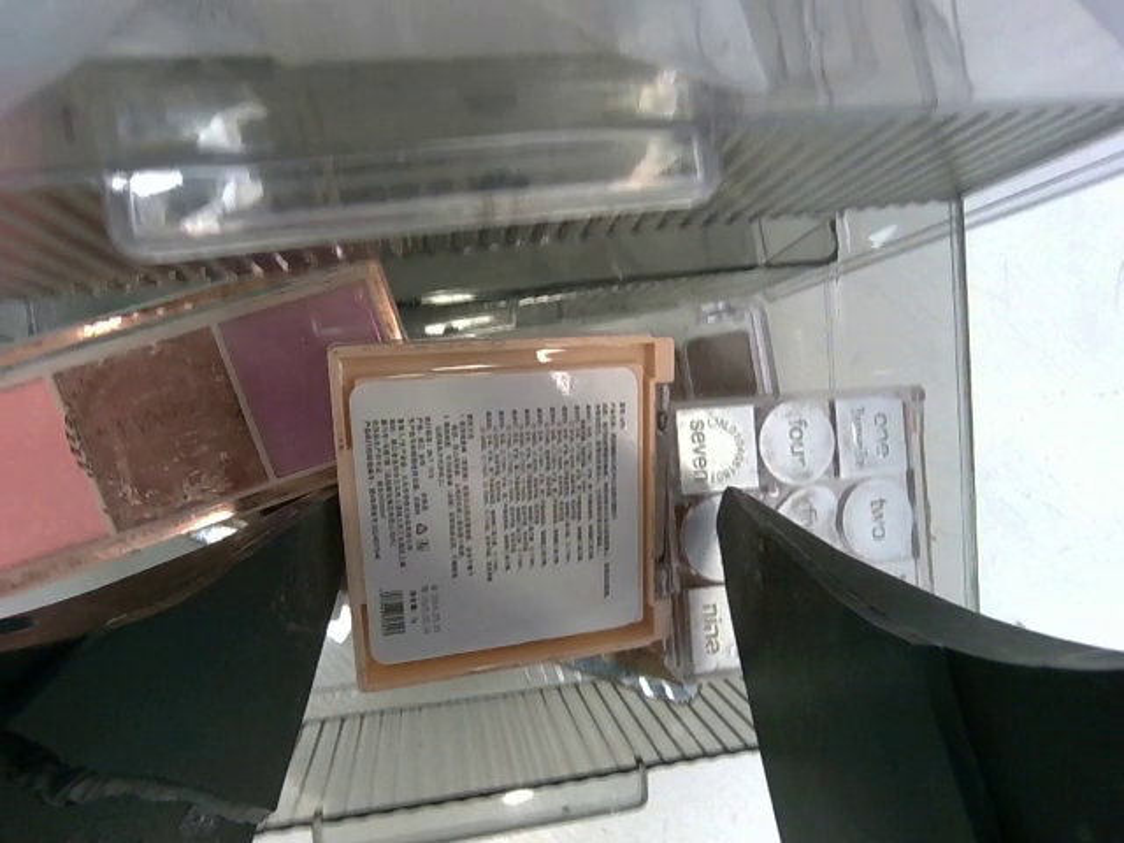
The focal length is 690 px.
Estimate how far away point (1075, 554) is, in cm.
28.2
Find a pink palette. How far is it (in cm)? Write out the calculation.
Pixel: (185, 422)
Edges: (155, 325), (220, 518)
Apparent span = √((220 - 155)² + (518 - 325)²) = 204 px
Physical span ≈ 4.1 cm
Distance from the camera = focal length · physical span / apparent span = 690 · 4.1 / 204 = 13.9 cm
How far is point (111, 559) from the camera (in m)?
0.136
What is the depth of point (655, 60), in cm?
9.4
